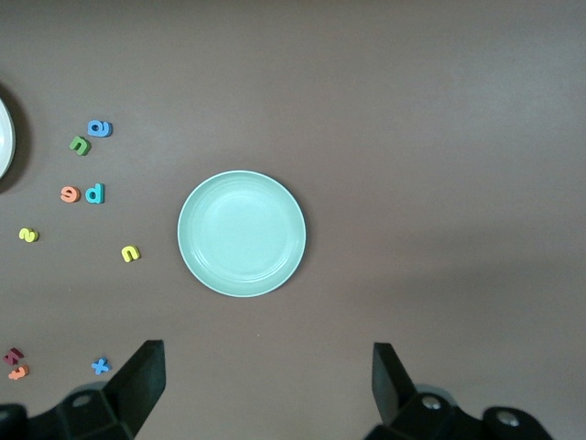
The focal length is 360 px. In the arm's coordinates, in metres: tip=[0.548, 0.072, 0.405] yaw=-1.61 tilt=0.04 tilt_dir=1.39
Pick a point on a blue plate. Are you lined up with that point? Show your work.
Blue plate: pixel (241, 228)
Where the gripper would land: (294, 231)
Offset right in the picture ≈ -0.085 m
Offset up in the picture ≈ 0.004 m
Picture right, in the arm's axes = (cos(yaw), sin(yaw)) = (cos(-1.61), sin(-1.61)) = (-0.039, -0.999)
Picture up, in the arm's axes = (-sin(yaw), cos(yaw)) = (0.999, -0.039)
Move = offset right × picture right + offset up × picture up = -0.085 × (-0.039, -0.999) + 0.004 × (0.999, -0.039) = (0.007, 0.085) m
Goal = tip + move = (0.548, 0.072) + (0.007, 0.085) = (0.555, 0.157) m
Distance to move = √(0.007² + 0.085²) = 0.085 m
Lined up (within 0.02 m)? 0.085 ≥ 0.02, so no
